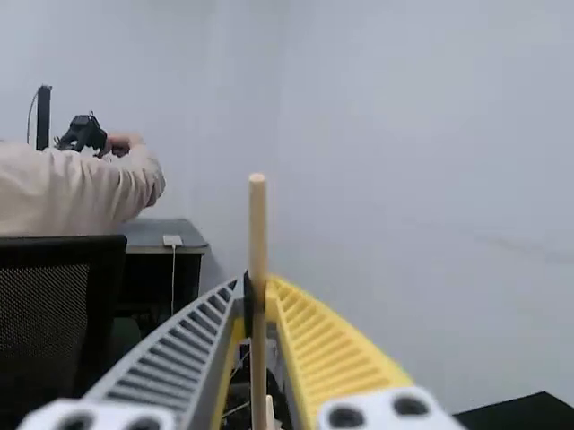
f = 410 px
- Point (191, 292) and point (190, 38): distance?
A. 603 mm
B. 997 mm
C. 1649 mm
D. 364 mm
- B
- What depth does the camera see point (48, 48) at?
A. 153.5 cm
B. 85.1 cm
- A
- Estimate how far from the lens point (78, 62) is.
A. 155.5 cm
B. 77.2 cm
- A
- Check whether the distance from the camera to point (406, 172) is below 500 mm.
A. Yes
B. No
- B
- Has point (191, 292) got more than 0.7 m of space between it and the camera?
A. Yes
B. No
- A
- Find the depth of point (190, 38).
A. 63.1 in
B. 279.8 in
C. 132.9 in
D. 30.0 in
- A
